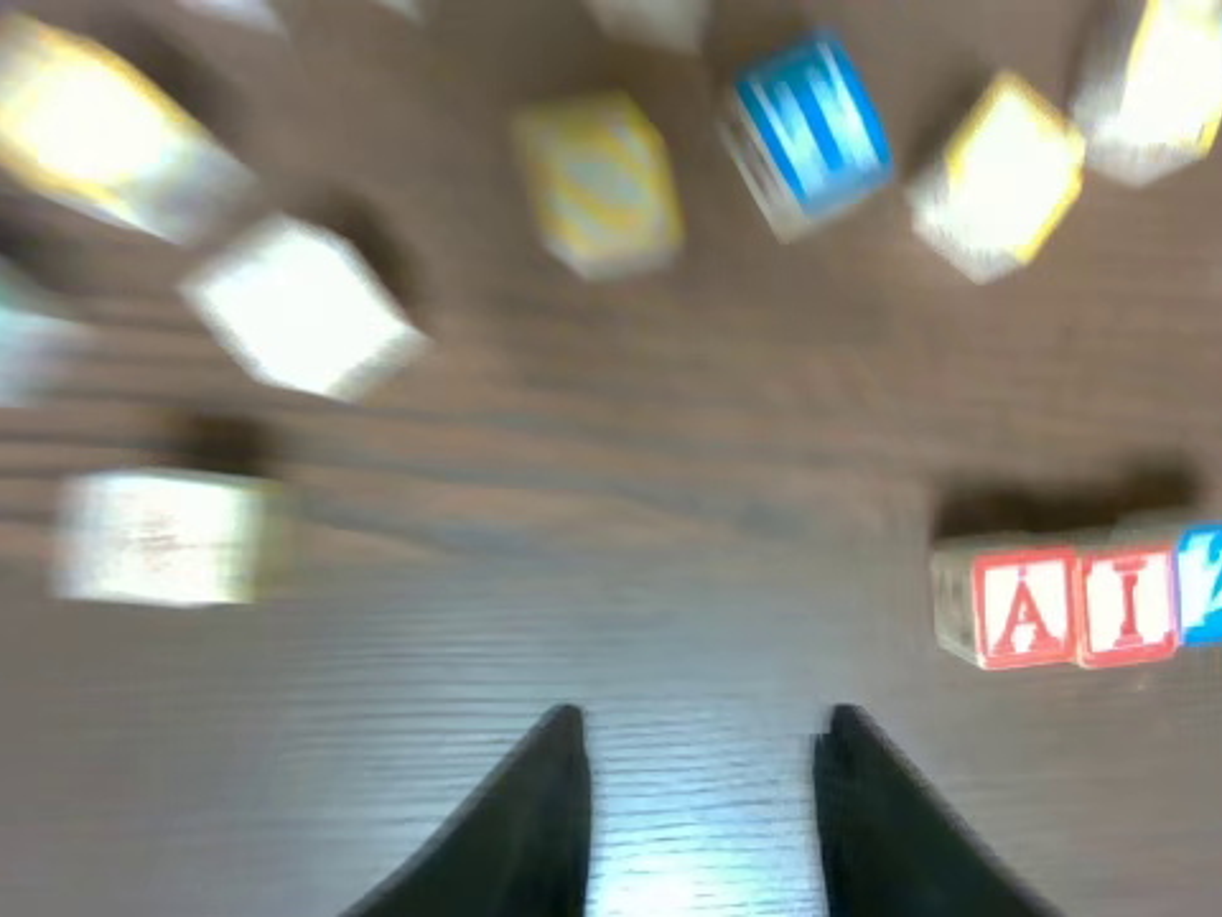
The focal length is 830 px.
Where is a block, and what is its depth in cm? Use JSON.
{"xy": [805, 138], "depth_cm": 21.0}
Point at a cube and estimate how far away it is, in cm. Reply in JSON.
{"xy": [1167, 42], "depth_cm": 22.2}
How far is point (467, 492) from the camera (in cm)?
23.2
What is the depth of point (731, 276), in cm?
24.0
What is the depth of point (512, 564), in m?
0.234
